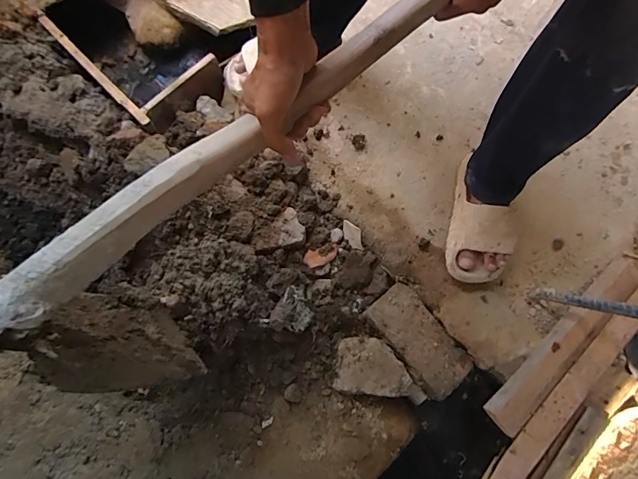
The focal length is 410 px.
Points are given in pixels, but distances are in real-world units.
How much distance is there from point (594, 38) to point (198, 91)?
2.567 feet

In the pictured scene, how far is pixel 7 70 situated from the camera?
2.961ft

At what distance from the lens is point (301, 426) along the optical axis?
748 mm

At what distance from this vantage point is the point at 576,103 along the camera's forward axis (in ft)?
1.676

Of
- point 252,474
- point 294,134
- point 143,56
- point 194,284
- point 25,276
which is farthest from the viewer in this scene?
point 143,56

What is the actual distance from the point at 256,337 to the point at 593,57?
63.5cm

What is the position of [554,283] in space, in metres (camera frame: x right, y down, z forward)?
(0.471, 0.087, 0.801)

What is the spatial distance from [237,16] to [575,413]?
111.3 centimetres

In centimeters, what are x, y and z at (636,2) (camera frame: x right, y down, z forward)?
(31.1, -23.2, 39.1)

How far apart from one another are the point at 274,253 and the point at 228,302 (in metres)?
0.165

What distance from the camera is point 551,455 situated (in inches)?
25.52

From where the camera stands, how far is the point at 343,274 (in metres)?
0.841

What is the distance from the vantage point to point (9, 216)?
3.156ft

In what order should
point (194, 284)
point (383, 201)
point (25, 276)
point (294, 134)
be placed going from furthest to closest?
point (383, 201), point (194, 284), point (294, 134), point (25, 276)

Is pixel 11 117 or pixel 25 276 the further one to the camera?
pixel 11 117

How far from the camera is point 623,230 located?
83.3 cm

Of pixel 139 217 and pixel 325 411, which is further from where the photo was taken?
pixel 325 411

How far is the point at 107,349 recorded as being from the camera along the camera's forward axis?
50.2cm

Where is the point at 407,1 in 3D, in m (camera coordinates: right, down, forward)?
(0.104, -0.277, 0.470)

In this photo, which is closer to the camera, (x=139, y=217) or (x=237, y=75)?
(x=139, y=217)

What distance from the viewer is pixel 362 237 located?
859 millimetres

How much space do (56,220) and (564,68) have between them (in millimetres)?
1016

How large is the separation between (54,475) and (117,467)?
9.5cm
